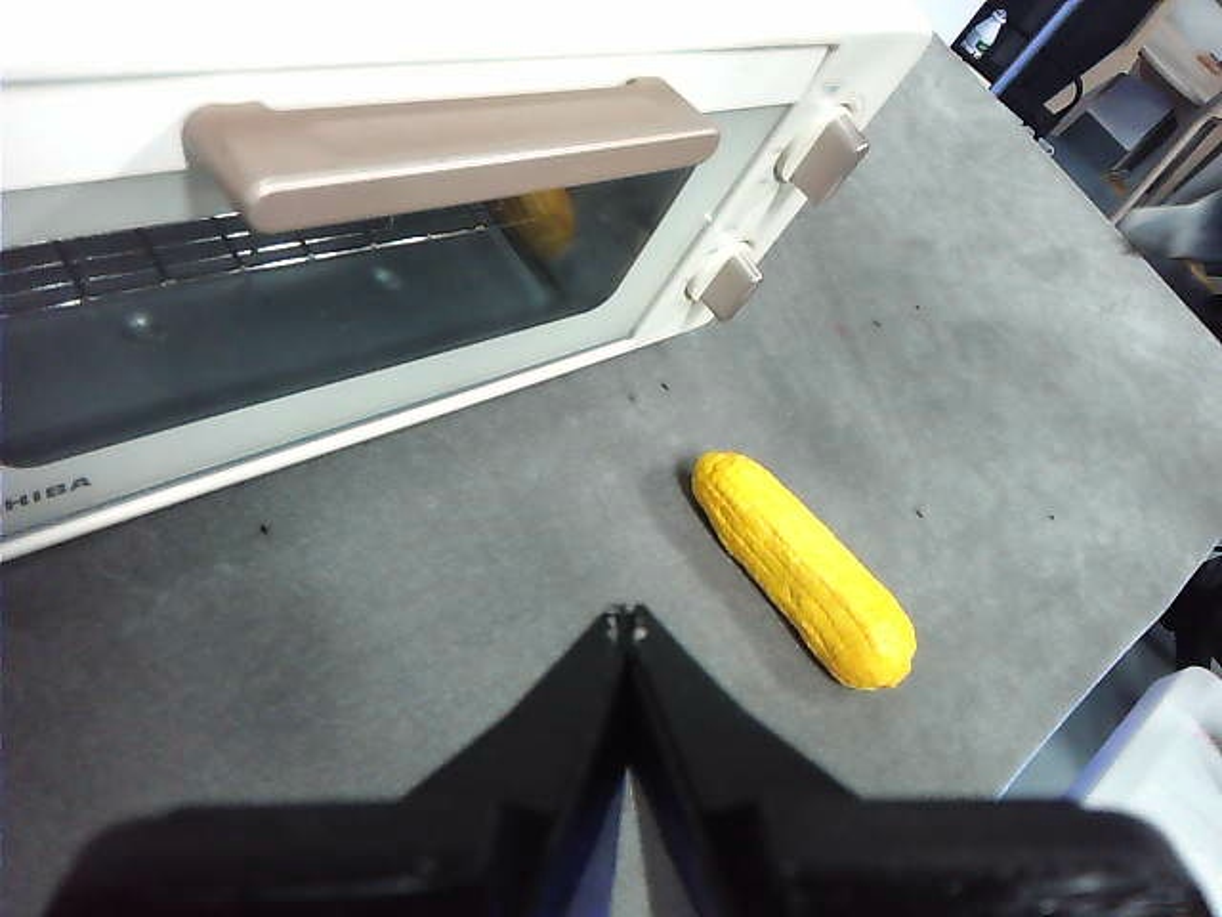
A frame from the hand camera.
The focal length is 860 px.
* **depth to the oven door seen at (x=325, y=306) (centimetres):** 32
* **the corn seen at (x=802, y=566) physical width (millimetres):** 42
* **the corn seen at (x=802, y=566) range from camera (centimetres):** 40
